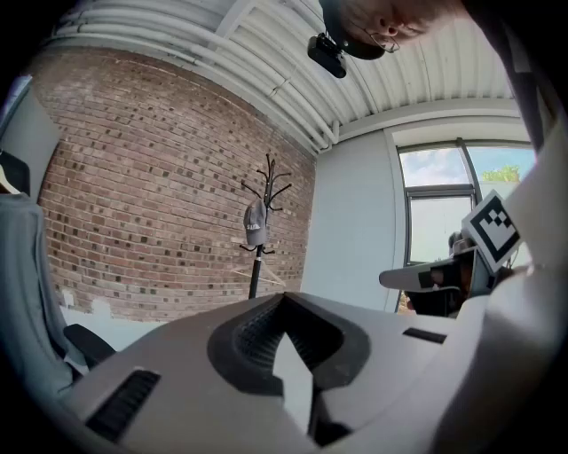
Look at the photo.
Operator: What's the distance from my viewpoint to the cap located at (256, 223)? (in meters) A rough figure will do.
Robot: 0.85 m
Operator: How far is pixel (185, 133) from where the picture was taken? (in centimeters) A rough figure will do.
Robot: 85 cm
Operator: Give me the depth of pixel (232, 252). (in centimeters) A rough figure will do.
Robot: 118 cm
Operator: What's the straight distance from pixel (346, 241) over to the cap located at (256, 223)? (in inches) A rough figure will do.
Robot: 49 in
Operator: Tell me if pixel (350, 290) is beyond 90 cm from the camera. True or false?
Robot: true
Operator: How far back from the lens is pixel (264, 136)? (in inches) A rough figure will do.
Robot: 56 in
